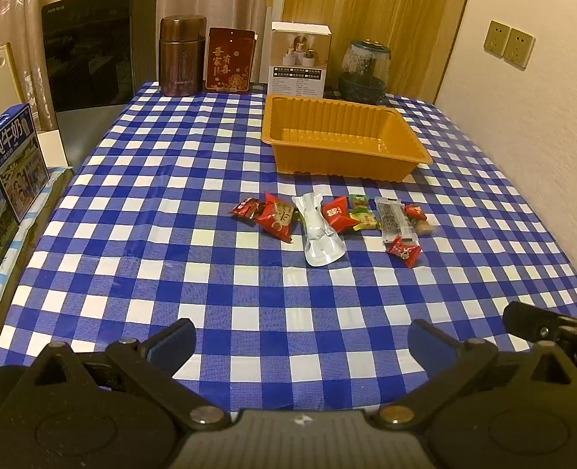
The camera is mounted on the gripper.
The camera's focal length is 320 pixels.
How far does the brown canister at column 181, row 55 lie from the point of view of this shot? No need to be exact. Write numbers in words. sixty-three centimetres
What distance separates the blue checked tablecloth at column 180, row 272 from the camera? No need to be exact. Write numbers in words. thirty-five centimetres
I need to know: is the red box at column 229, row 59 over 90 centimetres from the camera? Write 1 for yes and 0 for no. 0
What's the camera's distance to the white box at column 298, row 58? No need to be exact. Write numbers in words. sixty-six centimetres
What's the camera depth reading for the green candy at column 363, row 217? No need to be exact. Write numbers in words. forty-four centimetres
